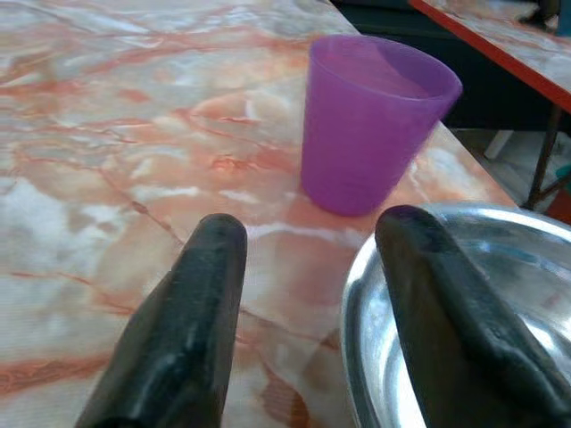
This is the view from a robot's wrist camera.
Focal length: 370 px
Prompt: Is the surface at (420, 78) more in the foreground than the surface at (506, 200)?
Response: Yes

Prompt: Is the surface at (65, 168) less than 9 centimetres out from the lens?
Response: No

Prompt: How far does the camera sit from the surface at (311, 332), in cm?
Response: 15.7 centimetres

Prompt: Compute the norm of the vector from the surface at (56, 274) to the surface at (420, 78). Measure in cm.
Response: 19.9 centimetres

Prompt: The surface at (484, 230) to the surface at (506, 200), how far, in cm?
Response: 11.8 centimetres

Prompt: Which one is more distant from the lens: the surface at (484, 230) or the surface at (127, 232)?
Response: The surface at (127, 232)

